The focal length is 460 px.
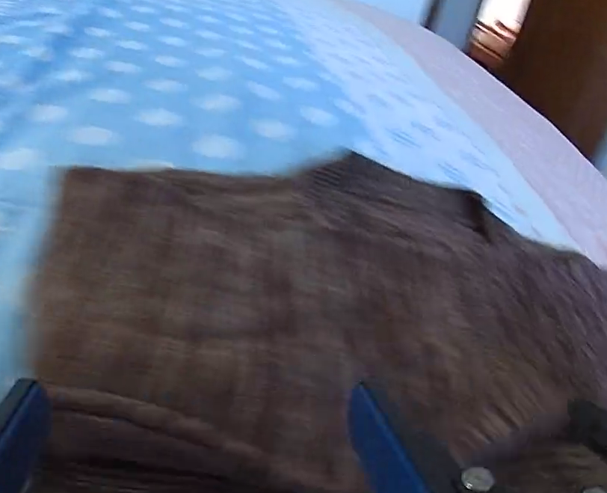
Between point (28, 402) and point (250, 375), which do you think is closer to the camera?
point (28, 402)

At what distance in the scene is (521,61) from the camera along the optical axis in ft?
8.204

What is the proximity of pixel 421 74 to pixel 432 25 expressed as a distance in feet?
11.846

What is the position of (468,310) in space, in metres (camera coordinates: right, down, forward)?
(0.098, 0.035, 0.254)

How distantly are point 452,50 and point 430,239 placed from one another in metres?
0.973

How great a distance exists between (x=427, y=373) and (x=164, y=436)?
0.417ft

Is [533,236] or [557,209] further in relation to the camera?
[557,209]

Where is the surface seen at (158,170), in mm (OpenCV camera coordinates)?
(-84, -46, 257)

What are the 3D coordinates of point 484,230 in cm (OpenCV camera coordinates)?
(13.9, -1.3, 32.9)

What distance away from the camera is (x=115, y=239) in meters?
0.208

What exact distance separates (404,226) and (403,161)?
0.107 m

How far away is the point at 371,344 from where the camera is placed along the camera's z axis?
21.0cm

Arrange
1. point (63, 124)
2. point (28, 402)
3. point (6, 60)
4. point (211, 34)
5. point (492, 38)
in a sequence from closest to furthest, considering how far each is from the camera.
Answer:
point (28, 402) < point (63, 124) < point (6, 60) < point (211, 34) < point (492, 38)

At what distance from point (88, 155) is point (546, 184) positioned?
1.647 feet

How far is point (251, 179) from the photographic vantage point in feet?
0.910

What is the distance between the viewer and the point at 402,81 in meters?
0.590

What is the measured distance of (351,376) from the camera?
192mm

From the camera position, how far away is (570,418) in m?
0.213

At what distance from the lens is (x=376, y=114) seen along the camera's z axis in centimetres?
44.7

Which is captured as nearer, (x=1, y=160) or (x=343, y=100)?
(x=1, y=160)

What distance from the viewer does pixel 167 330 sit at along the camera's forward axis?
17.8 cm

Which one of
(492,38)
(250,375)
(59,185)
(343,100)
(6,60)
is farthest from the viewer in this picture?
(492,38)

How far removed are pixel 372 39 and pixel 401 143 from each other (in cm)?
45.9
